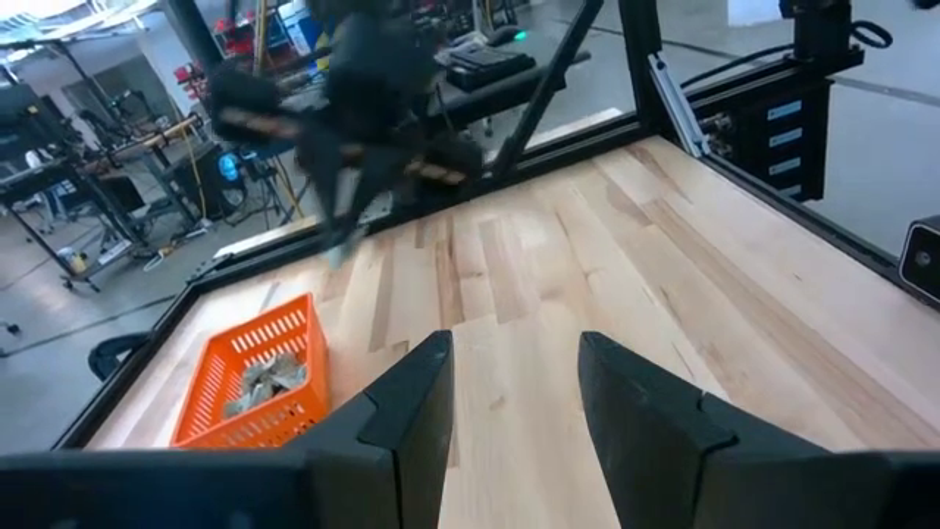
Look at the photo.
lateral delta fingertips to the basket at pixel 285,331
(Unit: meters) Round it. left 0.20 meters
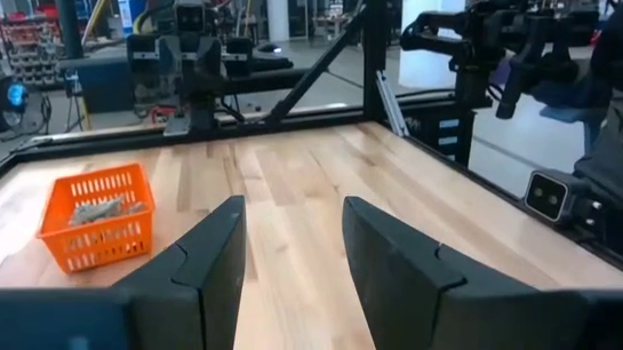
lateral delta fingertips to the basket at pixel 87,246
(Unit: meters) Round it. left 0.19 meters
